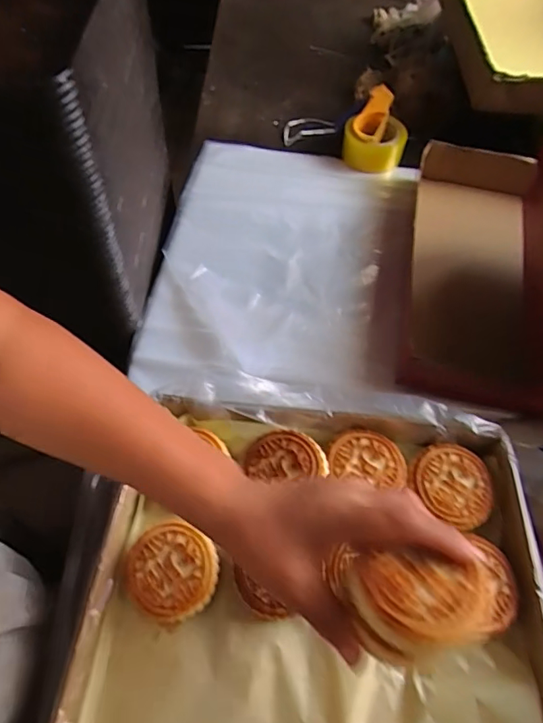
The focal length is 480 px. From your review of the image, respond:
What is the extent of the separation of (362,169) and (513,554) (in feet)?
2.273

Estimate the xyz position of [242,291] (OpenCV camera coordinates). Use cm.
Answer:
(-4.5, -10.6, 72.1)

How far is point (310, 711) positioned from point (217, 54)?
1195mm

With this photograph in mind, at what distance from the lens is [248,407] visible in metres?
0.477

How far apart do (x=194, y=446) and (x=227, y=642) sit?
19.3 centimetres

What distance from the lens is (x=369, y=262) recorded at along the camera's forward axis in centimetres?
76.6

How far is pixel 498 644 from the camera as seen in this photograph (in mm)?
409

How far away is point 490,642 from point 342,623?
192 mm

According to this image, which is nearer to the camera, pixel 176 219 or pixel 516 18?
pixel 176 219

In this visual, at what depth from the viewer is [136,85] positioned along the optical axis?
0.625 metres

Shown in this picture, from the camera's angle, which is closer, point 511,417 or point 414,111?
point 511,417

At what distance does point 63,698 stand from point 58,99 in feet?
1.586

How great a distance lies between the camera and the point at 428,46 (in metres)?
1.049

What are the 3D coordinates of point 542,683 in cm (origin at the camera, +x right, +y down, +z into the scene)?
(20.5, 24.3, 38.0)

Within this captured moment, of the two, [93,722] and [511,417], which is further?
[511,417]

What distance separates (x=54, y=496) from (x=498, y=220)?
870 millimetres

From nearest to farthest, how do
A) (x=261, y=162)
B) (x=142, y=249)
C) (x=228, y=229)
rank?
(x=142, y=249) → (x=228, y=229) → (x=261, y=162)

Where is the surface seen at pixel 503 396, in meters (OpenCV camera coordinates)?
(0.297, 0.044, 0.627)

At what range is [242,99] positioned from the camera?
101.8 centimetres

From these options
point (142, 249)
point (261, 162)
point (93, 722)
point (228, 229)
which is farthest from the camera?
point (261, 162)

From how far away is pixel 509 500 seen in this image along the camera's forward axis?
0.456m

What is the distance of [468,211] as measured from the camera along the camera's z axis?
2.722 ft

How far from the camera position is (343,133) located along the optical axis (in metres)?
0.885
